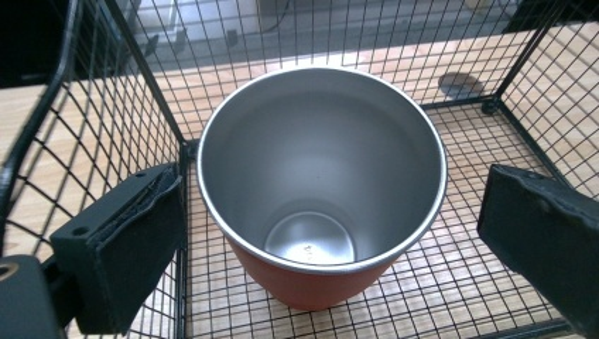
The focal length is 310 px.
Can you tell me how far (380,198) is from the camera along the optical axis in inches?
6.20

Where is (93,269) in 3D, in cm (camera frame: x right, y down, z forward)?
(-3.7, 1.8, 5.5)

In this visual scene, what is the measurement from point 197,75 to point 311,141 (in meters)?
0.24

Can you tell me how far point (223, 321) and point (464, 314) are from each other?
16.4 centimetres

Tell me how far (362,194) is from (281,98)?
0.240 ft

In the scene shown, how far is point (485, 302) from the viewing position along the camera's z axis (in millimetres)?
213

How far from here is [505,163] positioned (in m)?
0.28

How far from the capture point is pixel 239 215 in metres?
0.15

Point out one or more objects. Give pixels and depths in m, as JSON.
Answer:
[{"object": "steel cup", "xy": [322, 175], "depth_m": 0.186}]

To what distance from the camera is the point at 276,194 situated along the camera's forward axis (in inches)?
7.49

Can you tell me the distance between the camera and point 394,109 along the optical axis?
0.420 feet

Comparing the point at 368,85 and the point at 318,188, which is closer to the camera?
the point at 368,85

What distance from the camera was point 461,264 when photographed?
0.747ft

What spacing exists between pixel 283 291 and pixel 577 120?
1.174 feet

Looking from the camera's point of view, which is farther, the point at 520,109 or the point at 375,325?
the point at 520,109

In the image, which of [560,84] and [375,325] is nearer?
[375,325]

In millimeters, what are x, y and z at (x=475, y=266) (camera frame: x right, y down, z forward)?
(131, 72, 227)

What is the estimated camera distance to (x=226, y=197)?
13.3cm
